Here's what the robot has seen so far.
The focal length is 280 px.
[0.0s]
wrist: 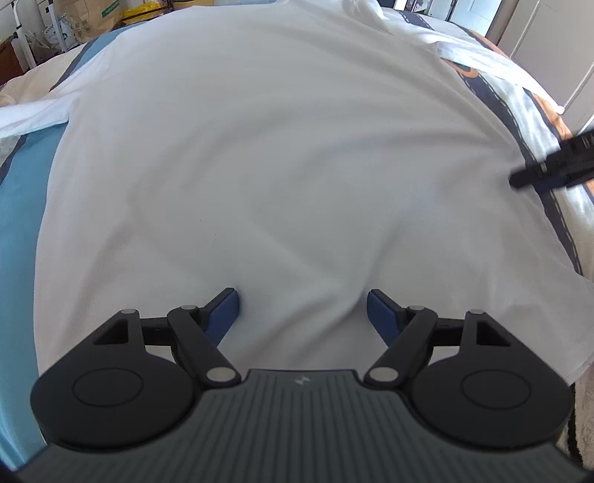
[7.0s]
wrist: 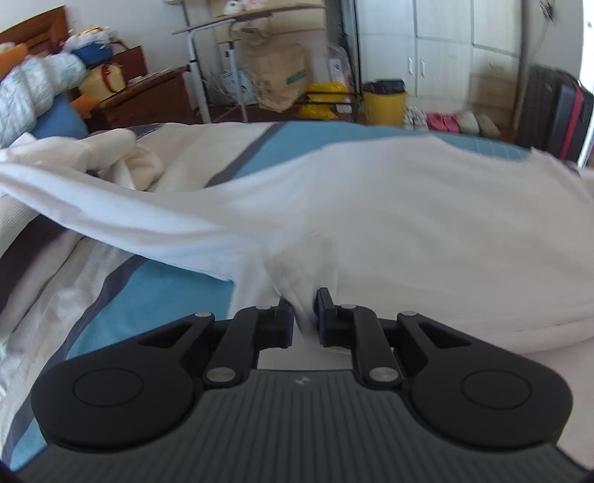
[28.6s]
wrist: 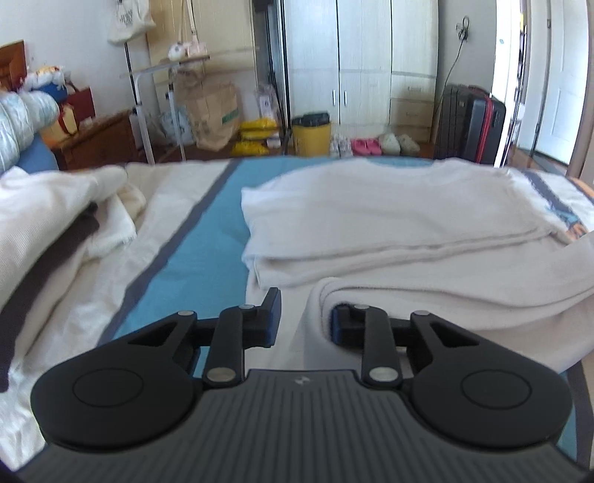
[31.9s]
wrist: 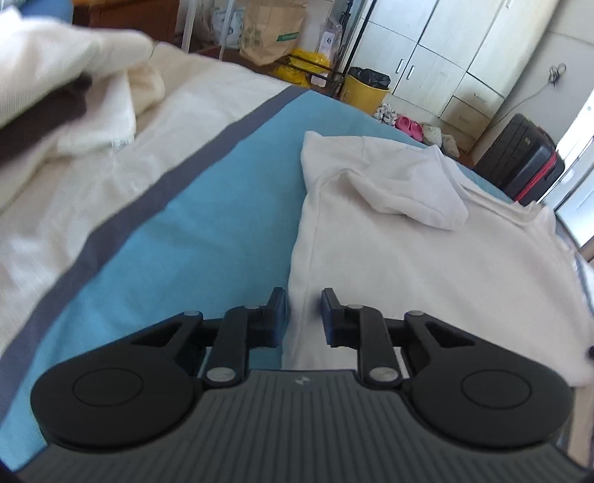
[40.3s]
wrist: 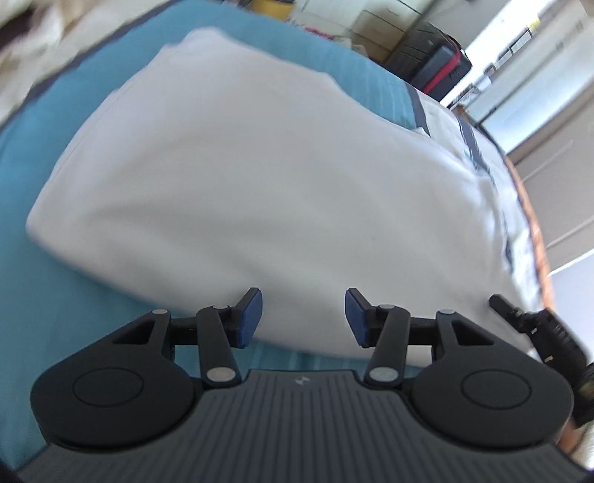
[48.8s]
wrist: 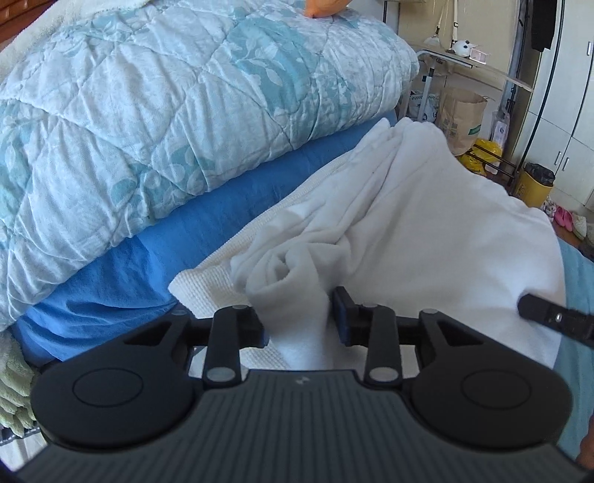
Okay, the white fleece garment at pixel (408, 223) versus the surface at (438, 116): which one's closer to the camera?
The white fleece garment at pixel (408, 223)

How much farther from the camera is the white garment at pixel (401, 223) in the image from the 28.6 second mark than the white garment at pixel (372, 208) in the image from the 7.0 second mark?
9.6 cm

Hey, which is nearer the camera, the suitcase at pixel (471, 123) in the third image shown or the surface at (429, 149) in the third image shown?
The suitcase at pixel (471, 123) in the third image shown

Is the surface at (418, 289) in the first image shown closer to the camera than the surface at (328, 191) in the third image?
Yes

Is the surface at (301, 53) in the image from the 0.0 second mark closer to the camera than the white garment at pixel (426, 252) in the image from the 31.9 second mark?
No

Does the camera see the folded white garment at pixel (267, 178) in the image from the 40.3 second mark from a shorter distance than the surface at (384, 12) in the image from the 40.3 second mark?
Yes

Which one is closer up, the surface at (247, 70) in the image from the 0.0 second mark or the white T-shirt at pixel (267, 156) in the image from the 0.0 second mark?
The white T-shirt at pixel (267, 156) in the image from the 0.0 second mark

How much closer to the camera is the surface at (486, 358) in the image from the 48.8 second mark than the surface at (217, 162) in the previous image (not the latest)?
16.8 cm

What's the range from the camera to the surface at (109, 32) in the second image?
Approximately 71.8 cm

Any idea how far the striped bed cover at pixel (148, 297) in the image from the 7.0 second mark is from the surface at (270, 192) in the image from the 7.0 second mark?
Approximately 17.1 cm

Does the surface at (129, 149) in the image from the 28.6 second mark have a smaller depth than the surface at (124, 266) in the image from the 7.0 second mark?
No

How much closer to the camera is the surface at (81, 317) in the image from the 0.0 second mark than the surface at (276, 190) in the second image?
16.2 cm

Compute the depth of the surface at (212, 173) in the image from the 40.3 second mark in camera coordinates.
Approximately 21.5 cm

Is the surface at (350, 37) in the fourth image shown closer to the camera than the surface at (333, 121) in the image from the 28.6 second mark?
Yes

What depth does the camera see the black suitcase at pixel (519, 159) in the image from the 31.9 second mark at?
Approximately 84.7 cm

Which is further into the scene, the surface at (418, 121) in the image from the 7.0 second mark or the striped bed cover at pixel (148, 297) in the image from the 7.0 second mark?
The surface at (418, 121) in the image from the 7.0 second mark

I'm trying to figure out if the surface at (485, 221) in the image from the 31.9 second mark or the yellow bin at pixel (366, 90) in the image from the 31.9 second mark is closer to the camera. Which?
The surface at (485, 221) in the image from the 31.9 second mark

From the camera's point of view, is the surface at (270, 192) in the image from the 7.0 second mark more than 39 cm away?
No

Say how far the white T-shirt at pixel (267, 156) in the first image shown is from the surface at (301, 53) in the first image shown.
Approximately 18.6 cm

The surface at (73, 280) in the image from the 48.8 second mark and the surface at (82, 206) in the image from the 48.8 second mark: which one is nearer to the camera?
The surface at (82, 206) in the image from the 48.8 second mark

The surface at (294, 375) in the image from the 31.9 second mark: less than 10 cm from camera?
Yes

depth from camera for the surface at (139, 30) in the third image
Approximately 113.1 cm

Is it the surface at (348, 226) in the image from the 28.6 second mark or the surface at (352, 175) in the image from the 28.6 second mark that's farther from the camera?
The surface at (352, 175) in the image from the 28.6 second mark

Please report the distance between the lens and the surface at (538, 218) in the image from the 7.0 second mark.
Approximately 21.3 cm

